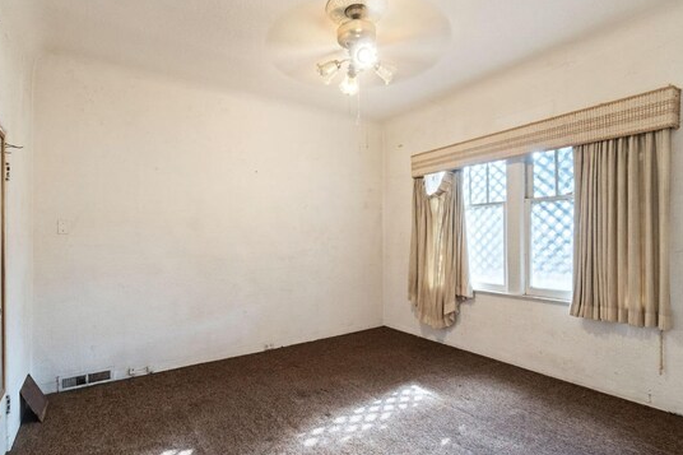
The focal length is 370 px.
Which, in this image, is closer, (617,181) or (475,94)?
(617,181)

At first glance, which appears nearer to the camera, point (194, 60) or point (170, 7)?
point (170, 7)

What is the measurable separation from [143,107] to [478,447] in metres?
3.56

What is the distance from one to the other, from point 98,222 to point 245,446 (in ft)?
7.00

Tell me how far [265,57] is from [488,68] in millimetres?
1890

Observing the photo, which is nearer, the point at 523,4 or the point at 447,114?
the point at 523,4

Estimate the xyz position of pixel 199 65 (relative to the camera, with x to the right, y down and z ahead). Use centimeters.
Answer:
(-118, -133, 307)

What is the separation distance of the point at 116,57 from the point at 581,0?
3.31 meters

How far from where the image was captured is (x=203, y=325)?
3.43 metres

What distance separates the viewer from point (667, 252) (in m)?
2.47

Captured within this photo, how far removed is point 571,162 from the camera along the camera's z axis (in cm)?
307

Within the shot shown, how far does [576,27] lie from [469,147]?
120 cm

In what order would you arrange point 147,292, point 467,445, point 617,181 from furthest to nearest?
1. point 147,292
2. point 617,181
3. point 467,445

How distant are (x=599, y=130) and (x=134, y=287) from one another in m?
3.84

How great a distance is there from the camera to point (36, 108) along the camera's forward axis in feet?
9.05

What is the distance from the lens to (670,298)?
8.18 ft

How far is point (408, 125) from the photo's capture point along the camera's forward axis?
4.45 meters

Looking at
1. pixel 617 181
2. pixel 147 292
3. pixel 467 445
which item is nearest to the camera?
pixel 467 445

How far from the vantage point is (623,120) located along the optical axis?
104 inches

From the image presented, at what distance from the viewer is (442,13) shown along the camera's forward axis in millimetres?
2458

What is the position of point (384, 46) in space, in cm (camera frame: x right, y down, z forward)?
(31, -134, 281)

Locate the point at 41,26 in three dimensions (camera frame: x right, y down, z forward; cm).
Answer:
(-199, -133, 243)

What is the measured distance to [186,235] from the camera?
337 centimetres
